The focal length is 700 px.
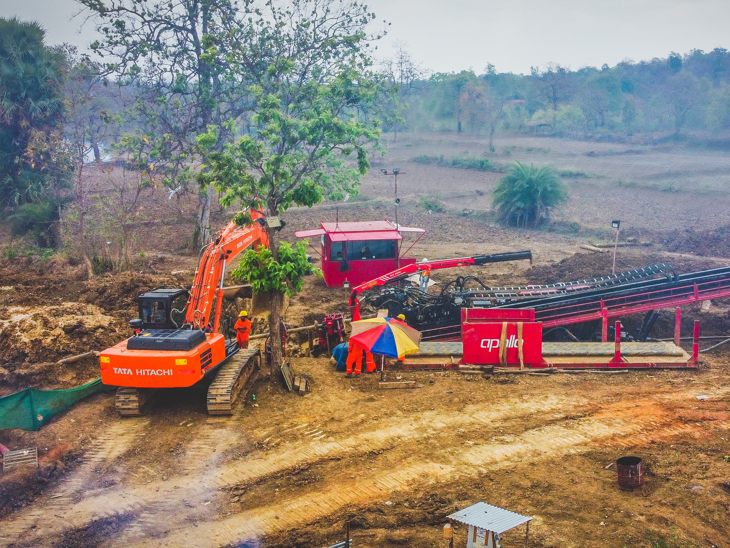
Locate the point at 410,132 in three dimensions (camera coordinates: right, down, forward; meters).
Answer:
(4.42, -13.40, 67.13)

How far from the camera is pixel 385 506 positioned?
974cm

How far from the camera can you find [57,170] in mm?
32080

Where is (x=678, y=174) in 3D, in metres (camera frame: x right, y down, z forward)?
(21.15, -6.73, 45.74)

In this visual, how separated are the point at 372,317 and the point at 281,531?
869cm

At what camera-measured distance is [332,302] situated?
21.0m

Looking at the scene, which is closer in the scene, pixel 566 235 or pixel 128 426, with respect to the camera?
pixel 128 426

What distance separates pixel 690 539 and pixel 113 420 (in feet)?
31.7

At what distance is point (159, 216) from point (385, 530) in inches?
1164

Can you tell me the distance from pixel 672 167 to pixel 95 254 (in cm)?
3930

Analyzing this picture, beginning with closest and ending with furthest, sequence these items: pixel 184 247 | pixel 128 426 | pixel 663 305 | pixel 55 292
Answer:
pixel 128 426
pixel 663 305
pixel 55 292
pixel 184 247

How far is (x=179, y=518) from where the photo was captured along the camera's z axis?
9.79 meters

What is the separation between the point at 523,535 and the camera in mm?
8808

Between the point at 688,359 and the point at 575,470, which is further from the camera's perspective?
the point at 688,359

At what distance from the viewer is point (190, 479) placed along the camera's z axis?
1086cm

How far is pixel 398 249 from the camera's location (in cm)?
2088

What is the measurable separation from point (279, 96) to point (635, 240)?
17342 millimetres

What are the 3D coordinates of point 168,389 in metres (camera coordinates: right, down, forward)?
(-3.78, 2.24, 14.11)

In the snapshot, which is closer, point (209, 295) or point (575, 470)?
point (575, 470)

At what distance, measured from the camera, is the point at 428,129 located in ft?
223

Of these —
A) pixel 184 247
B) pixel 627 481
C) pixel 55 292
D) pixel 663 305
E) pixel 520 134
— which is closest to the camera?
pixel 627 481

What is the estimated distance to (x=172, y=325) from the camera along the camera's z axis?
1352cm

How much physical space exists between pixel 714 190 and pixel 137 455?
38863 millimetres
